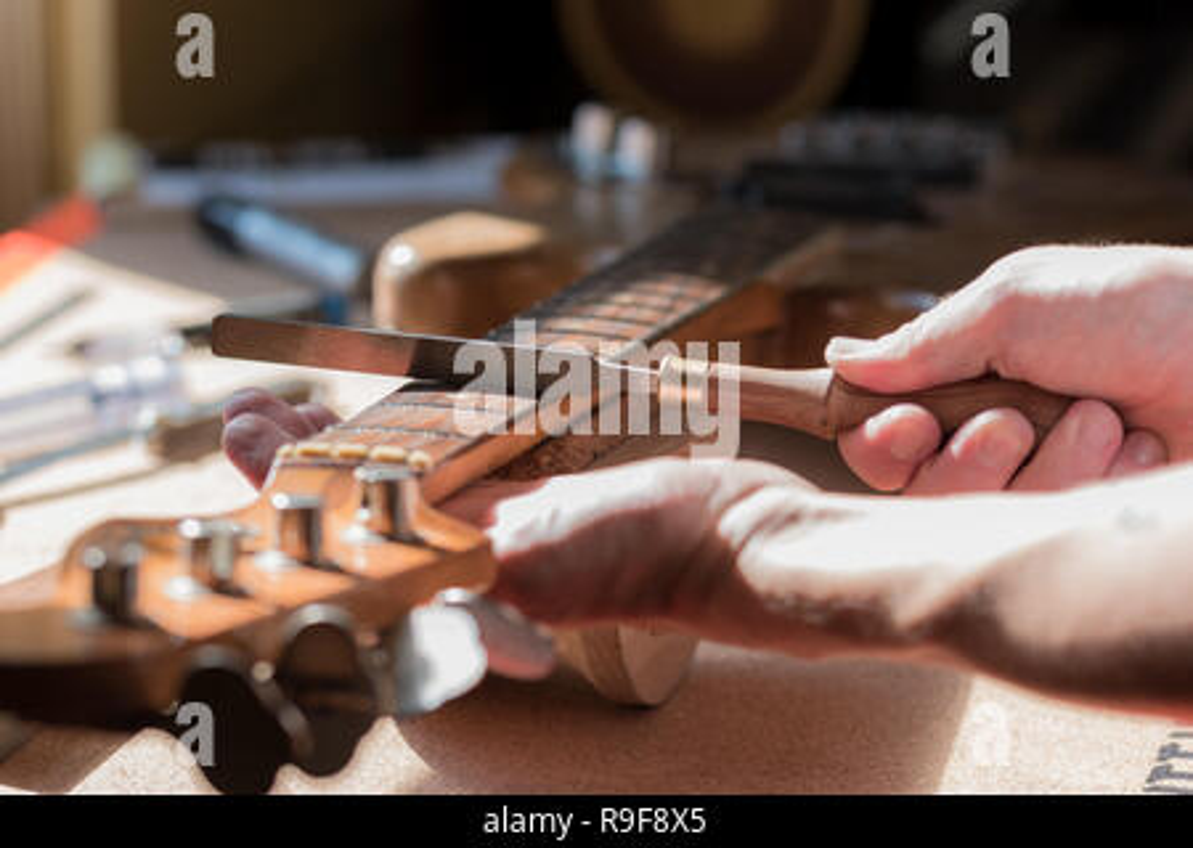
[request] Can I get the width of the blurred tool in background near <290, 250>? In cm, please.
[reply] It's about 2.8 cm across.
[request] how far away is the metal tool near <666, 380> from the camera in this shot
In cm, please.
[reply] 68.4 cm, roughly.
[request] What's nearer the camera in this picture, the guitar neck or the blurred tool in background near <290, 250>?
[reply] Closer: the guitar neck
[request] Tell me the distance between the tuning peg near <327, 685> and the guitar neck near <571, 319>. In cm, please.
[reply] That's roughly 25.3 cm.
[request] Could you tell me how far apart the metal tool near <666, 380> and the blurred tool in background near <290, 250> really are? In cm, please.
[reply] Around 65.8 cm.
